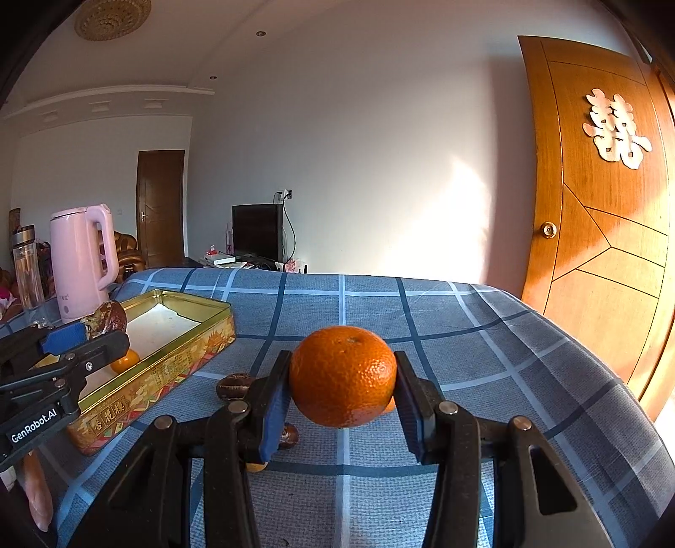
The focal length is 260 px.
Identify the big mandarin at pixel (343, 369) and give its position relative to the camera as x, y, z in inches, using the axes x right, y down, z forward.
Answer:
(0.0, 1.1, 3.6)
